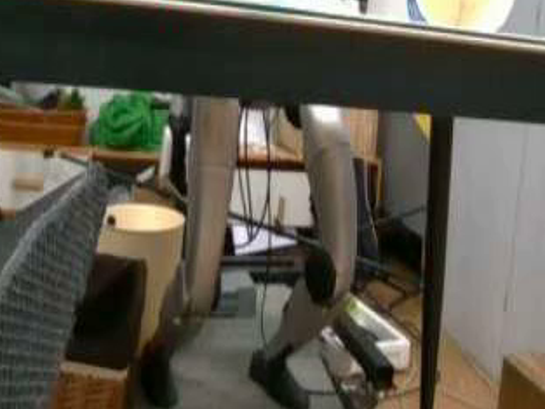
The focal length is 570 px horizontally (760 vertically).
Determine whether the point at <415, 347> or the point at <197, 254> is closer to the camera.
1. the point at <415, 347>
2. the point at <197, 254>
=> 2
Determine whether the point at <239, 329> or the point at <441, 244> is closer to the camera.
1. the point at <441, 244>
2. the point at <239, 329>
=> 1
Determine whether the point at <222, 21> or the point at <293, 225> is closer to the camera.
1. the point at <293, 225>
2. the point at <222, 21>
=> 2
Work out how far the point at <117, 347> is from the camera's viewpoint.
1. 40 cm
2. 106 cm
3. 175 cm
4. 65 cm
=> 2
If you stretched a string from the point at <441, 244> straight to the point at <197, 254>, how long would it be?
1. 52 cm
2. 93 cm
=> 1
